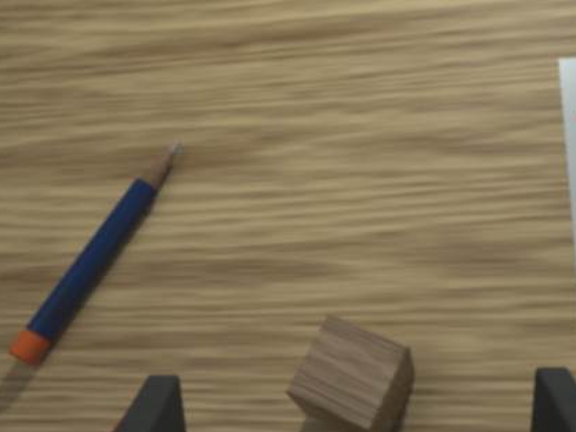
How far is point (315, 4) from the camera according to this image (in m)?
0.30

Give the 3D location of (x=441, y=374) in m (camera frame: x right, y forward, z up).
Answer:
(0.049, 0.189, -0.051)

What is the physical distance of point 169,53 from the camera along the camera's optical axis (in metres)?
0.30

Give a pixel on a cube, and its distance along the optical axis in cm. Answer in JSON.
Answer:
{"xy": [352, 380], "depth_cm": 16.8}

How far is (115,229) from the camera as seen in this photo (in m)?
0.24

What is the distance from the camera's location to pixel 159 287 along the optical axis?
0.766 ft

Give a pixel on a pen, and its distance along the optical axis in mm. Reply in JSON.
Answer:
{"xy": [90, 264], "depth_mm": 236}

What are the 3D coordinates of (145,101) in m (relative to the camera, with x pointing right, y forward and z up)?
(-0.064, 0.290, 0.052)

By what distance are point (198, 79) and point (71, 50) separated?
0.08 m

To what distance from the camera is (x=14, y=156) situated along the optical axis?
0.29 metres

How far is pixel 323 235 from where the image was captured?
8.96 inches

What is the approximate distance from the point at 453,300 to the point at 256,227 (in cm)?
8.1

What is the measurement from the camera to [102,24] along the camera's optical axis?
328 mm

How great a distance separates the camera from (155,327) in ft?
0.74
